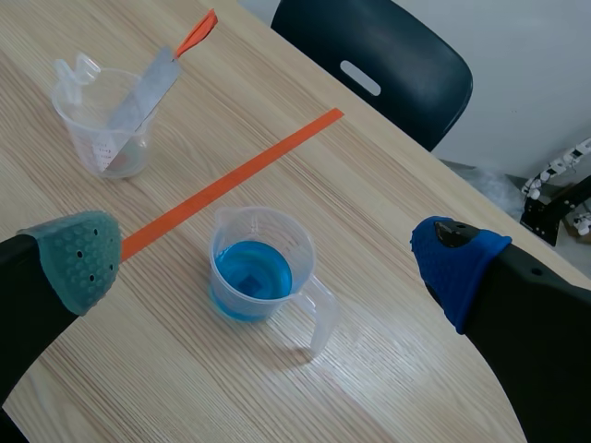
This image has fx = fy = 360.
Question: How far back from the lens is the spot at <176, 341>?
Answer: 33.5 cm

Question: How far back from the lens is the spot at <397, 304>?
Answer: 43.0 cm

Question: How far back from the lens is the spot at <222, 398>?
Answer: 32.1 cm

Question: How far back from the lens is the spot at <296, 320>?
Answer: 38.1 cm

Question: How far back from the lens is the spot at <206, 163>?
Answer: 45.4 cm

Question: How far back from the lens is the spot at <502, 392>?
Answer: 40.8 cm

